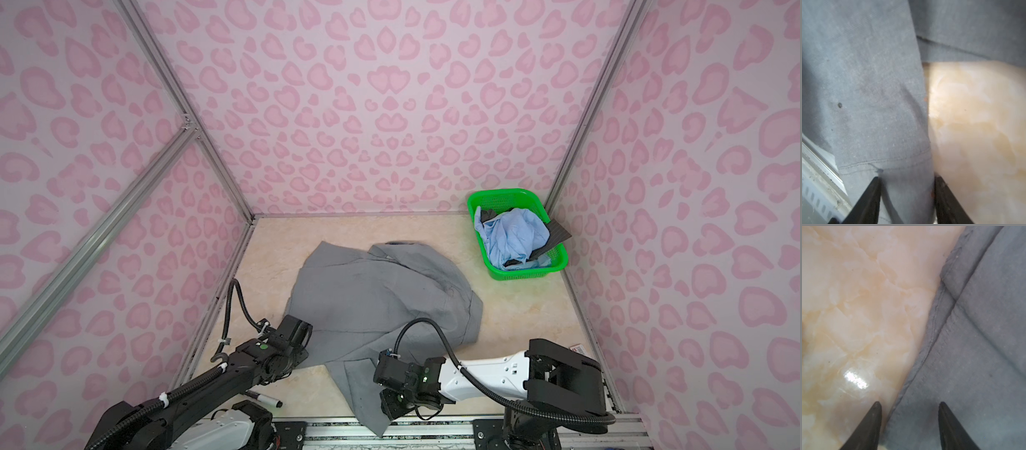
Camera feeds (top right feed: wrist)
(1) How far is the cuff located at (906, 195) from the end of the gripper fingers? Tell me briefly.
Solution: 0.7 centimetres in a straight line.
